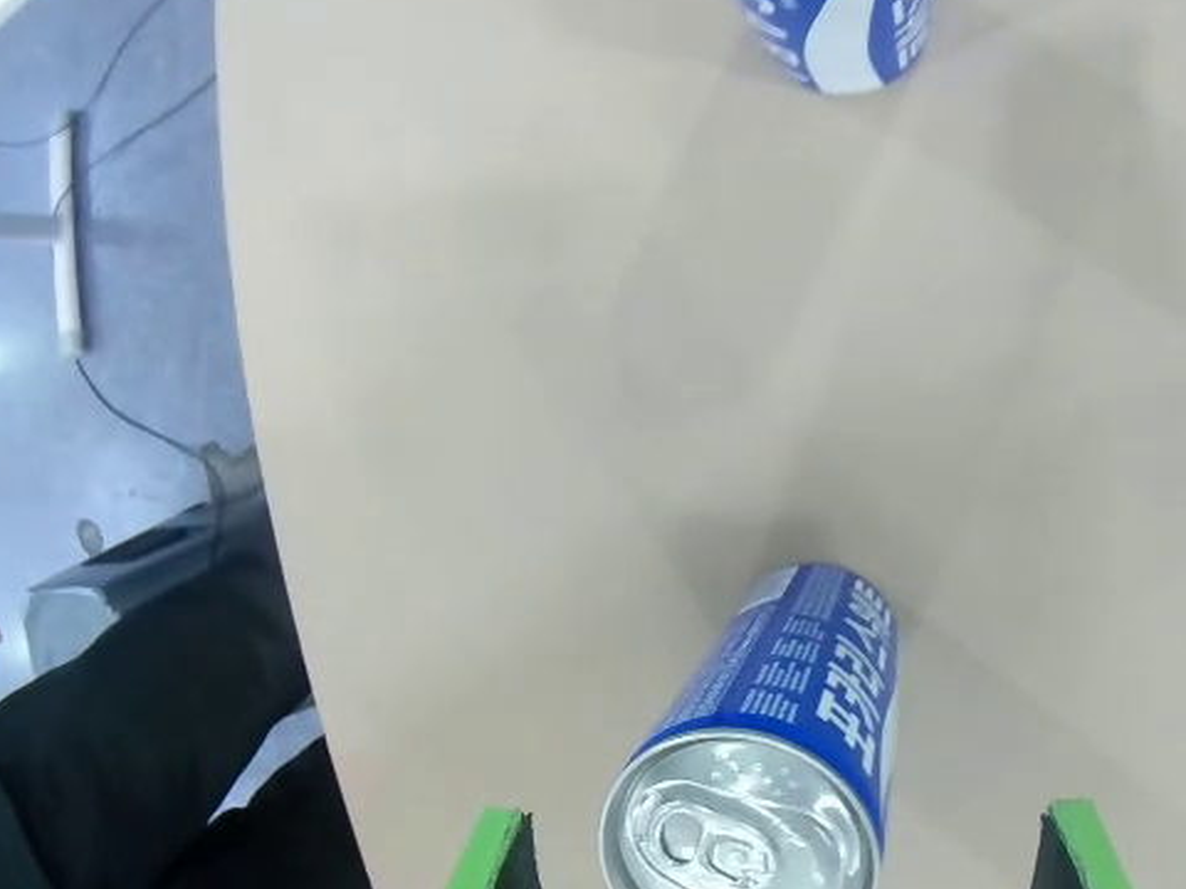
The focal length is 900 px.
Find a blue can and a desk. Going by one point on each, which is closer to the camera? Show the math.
Blue can: at (759, 781), depth ≈ 15.3 cm
Desk: at (1118, 408), depth ≈ 24.1 cm
Compare the depths: 15.3 < 24.1
Closer: blue can
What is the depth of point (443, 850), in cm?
32.9
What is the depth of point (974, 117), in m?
0.232
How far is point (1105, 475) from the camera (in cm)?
24.6
